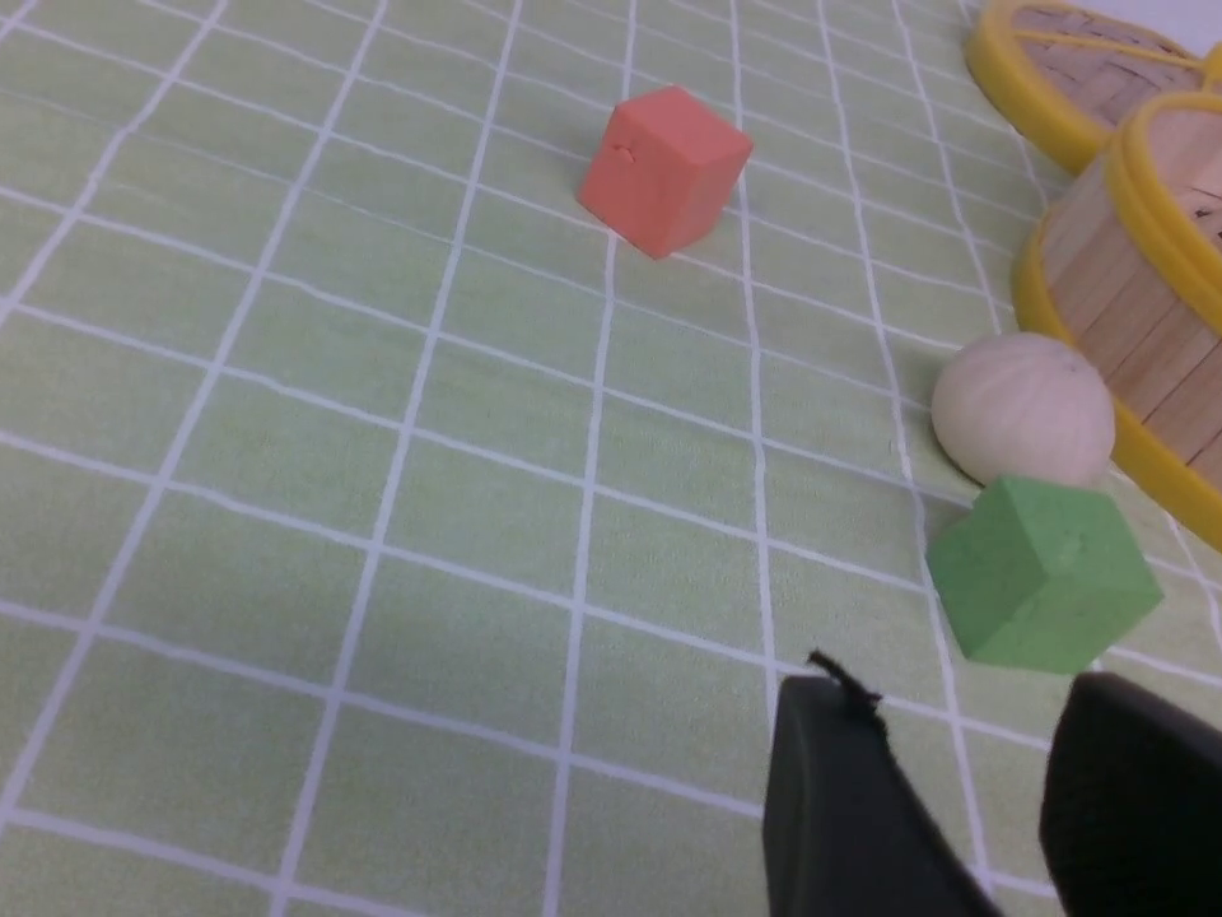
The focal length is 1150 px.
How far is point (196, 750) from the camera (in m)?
0.210
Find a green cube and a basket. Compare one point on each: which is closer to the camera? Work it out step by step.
Green cube: at (1040, 571), depth ≈ 27.0 cm
Basket: at (1170, 259), depth ≈ 35.3 cm
Comparison: 27.0 < 35.3
Closer: green cube
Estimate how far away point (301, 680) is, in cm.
22.6
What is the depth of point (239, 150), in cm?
33.6
